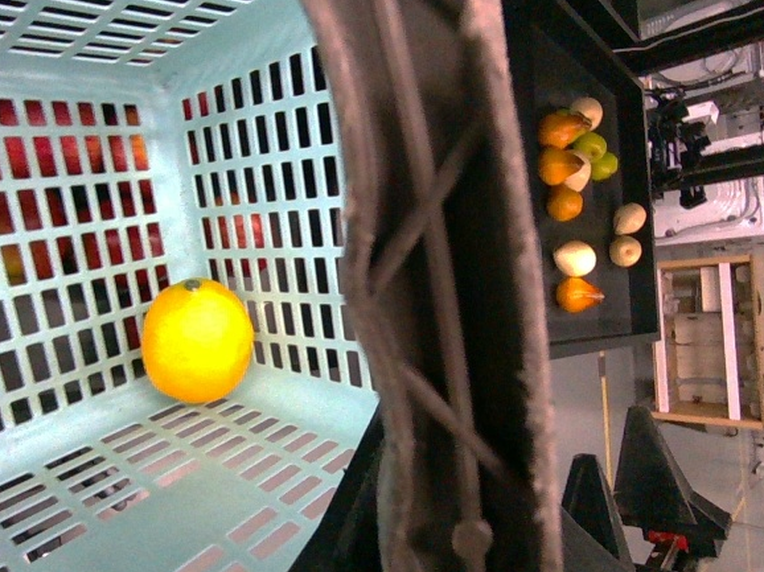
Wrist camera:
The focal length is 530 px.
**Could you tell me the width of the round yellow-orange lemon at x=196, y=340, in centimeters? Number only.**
6.3

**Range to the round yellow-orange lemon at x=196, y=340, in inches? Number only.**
11.7

